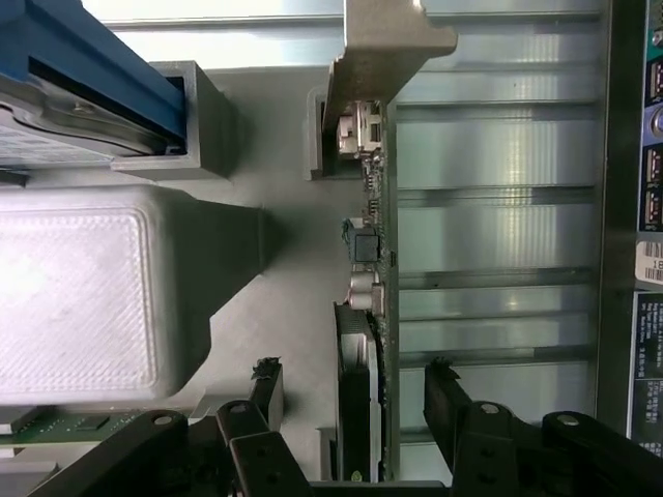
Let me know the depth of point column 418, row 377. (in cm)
20.4 cm.
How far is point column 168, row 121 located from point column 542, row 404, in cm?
21.3 cm.
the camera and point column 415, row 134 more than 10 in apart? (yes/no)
No.
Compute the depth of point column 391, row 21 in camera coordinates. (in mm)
66 mm.
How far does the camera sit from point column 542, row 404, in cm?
20.5 cm.
